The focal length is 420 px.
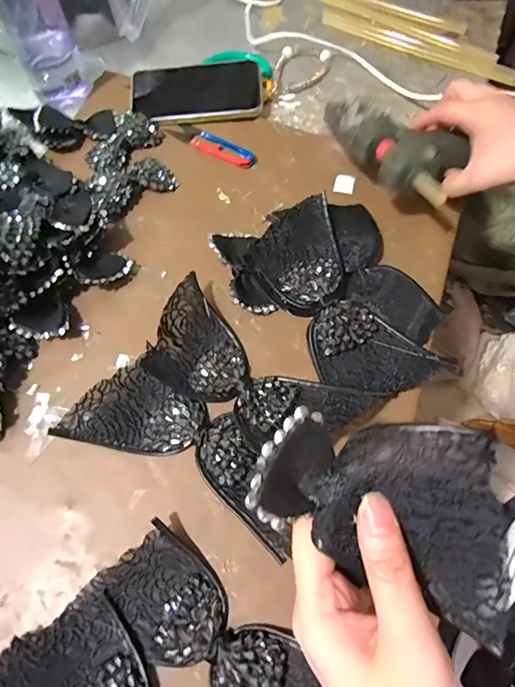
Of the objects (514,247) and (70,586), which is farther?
(514,247)

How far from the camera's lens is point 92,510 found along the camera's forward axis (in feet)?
1.10

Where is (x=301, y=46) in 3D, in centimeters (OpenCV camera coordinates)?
(5.8, -38.8, 55.0)

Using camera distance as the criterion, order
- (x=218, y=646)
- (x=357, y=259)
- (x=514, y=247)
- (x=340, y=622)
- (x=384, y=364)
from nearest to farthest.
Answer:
(x=340, y=622) → (x=218, y=646) → (x=384, y=364) → (x=357, y=259) → (x=514, y=247)

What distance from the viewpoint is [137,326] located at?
1.306 feet

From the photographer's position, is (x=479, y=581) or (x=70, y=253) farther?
(x=70, y=253)

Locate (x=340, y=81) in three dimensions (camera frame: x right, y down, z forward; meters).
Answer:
(0.107, -0.339, 0.544)

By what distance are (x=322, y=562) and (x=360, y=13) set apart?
0.69 m

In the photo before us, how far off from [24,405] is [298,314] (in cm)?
25.9

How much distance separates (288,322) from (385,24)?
0.48 metres

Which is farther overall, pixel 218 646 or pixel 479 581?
pixel 218 646

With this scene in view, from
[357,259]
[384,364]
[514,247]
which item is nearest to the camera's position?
[384,364]

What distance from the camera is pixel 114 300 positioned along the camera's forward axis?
41.2 cm

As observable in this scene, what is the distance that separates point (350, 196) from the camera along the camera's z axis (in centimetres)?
46.2

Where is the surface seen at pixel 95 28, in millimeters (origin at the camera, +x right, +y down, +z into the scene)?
(-219, -425, 566)

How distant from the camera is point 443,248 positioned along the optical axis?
434 millimetres

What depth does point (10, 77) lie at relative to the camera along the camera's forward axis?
0.55 m

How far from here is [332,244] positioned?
408 millimetres

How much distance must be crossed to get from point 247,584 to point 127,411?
168mm

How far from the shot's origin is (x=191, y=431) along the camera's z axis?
34.9 cm

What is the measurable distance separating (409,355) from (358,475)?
7.49 inches

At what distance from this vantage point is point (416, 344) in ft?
1.22

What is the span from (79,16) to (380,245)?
1.702 feet
